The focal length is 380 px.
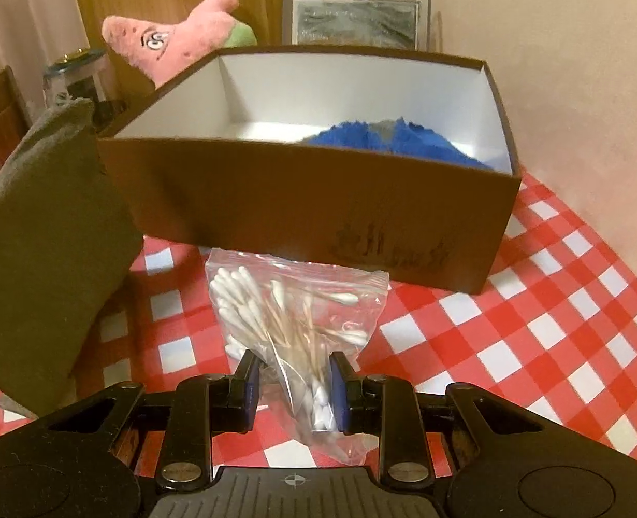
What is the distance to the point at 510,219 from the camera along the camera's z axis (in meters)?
0.360

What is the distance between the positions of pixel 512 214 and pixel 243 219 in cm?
27.0

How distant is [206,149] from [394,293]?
183mm

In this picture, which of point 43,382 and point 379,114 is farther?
point 379,114

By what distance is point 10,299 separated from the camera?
16.9 centimetres

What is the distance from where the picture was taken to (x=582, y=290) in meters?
0.294

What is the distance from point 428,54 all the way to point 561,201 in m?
0.224

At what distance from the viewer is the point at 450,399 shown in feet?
0.279

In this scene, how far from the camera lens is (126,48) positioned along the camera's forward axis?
0.465 metres

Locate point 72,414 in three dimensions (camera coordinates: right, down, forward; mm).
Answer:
(-54, 34, 68)

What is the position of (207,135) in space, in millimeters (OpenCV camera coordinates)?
(-142, -162, 472)

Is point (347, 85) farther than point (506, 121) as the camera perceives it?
Yes

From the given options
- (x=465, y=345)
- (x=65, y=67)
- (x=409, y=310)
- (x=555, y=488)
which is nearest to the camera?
(x=555, y=488)

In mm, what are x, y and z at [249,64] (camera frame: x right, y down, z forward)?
(-86, -253, 453)

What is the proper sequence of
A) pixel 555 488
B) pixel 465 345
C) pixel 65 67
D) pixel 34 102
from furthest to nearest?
pixel 34 102
pixel 65 67
pixel 465 345
pixel 555 488

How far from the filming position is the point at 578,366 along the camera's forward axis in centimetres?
24.5

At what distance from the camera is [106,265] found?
0.252 m

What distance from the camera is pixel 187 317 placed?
301 millimetres

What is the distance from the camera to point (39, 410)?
0.191 metres

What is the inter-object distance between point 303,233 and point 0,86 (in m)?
0.490

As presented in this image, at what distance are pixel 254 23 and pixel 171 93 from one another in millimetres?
294

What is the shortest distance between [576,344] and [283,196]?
26.3 centimetres
